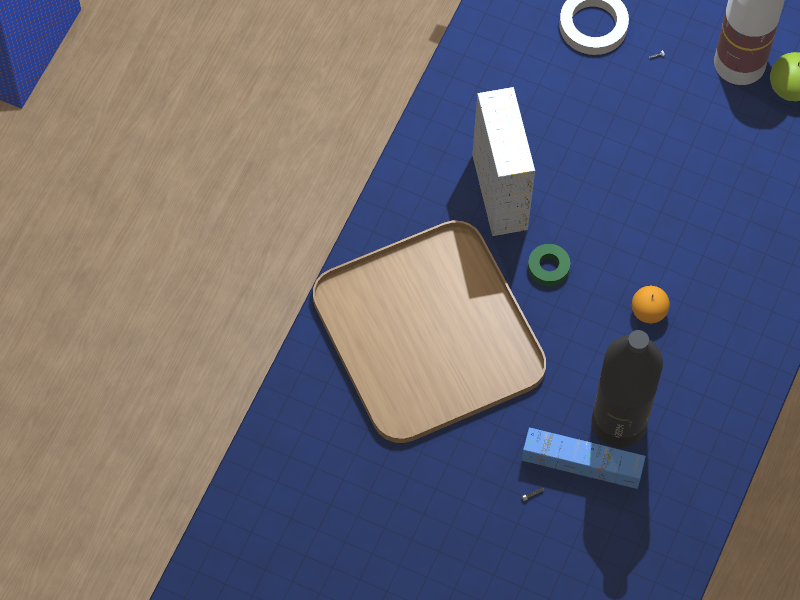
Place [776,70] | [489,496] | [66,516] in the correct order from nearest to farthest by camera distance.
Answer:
[489,496], [776,70], [66,516]

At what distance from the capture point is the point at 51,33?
5047mm

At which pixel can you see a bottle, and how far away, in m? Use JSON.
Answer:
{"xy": [626, 389], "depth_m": 3.760}

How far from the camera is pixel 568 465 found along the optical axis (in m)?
3.92

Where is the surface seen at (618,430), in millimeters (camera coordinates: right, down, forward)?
(337, 201, 3901)

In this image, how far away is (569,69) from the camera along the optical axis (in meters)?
4.26

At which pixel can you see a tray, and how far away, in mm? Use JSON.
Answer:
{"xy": [428, 331], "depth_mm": 4040}

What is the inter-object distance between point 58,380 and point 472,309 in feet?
3.55

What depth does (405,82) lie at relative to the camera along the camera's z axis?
16.730ft

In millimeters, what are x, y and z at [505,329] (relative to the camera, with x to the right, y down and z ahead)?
(169, 47, 4043)

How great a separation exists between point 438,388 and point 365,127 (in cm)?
116.9

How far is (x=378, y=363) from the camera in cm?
401.5

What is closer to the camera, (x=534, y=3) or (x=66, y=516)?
(x=534, y=3)

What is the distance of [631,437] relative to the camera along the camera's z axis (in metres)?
3.93

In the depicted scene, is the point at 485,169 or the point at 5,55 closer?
the point at 485,169

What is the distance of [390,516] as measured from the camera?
390.7cm

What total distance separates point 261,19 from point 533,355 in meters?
1.40

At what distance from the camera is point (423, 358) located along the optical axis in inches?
158.25

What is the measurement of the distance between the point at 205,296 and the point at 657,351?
1361 mm
